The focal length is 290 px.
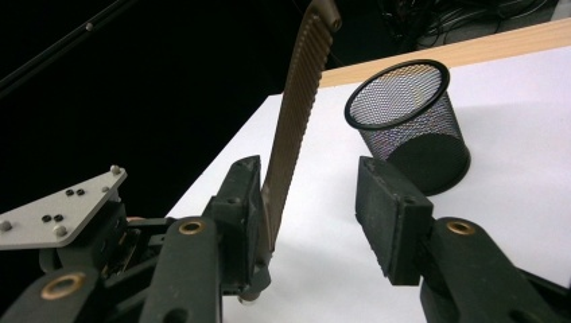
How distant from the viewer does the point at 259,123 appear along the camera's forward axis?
1.999ft

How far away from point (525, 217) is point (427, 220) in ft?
0.69

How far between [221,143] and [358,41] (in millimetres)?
935

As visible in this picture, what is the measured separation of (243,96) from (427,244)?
1.50 m

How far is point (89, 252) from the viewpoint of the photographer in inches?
6.60

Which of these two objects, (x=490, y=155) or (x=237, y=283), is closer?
(x=237, y=283)

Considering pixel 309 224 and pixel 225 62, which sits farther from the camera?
pixel 225 62

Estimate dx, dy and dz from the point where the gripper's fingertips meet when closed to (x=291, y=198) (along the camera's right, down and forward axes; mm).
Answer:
(0, 43, 276)

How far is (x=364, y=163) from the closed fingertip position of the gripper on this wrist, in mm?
23

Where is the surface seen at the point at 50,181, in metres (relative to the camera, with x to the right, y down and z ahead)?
(-0.822, 0.071, 1.018)

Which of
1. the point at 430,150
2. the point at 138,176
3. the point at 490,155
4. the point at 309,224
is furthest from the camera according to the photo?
the point at 138,176

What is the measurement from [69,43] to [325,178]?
3.582 feet

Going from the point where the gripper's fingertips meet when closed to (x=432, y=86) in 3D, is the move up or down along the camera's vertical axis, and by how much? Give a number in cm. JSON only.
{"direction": "up", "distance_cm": 7.1}

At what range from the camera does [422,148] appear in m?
0.24

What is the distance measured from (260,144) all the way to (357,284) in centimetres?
33.5

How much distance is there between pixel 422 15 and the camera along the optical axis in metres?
1.71

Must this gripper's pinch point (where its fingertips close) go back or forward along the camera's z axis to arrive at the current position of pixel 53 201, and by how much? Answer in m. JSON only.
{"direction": "forward", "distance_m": 0.063}

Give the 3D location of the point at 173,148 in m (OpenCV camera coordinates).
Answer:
(-0.484, -0.052, 1.265)

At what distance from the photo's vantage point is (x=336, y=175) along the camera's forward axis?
37.0cm

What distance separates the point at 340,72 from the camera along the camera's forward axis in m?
0.61

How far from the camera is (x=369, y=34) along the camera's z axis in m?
1.57

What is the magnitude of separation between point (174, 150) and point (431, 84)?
1185 millimetres

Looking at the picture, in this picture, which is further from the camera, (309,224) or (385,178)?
(309,224)

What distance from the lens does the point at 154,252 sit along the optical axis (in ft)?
0.71

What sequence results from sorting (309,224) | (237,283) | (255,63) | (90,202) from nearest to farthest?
(237,283) < (90,202) < (309,224) < (255,63)

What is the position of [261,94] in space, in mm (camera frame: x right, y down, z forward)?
(-125, -359, 1595)

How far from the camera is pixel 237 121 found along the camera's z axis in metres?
1.50
